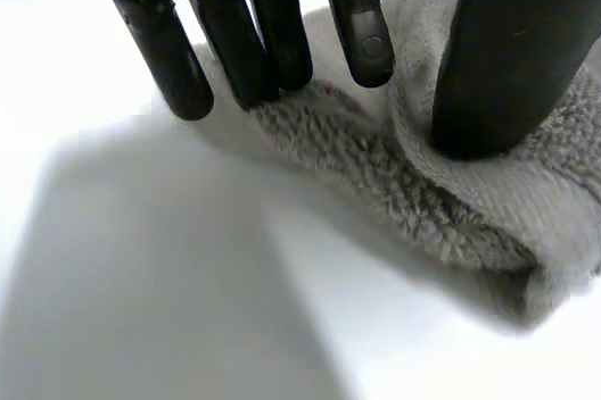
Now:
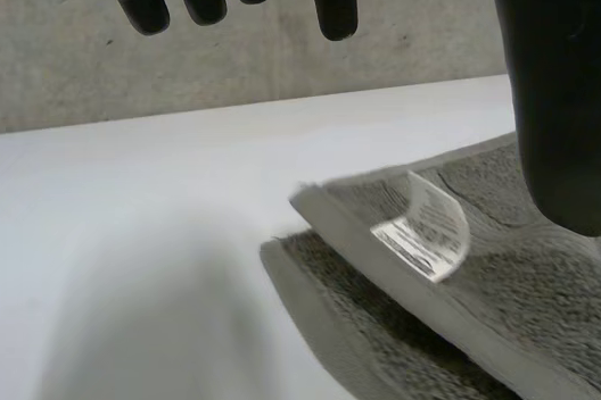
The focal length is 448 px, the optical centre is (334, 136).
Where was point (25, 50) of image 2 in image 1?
out of view
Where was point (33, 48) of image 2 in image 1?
out of view
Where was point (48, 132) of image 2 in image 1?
out of view
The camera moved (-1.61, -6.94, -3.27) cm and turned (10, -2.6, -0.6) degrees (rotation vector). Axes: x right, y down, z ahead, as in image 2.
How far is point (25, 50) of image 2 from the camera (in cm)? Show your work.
In image 1: out of view, so can't triangulate
Estimated depth: about 51.9 cm
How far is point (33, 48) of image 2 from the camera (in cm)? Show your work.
In image 1: out of view, so can't triangulate
Estimated depth: about 52.1 cm
